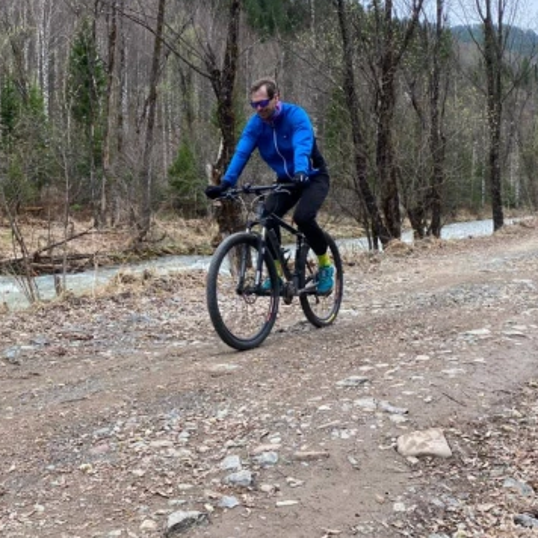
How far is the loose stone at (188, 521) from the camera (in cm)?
251.0
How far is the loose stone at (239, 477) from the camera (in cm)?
281.2
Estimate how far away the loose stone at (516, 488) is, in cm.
281.8
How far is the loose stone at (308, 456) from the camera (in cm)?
299.7
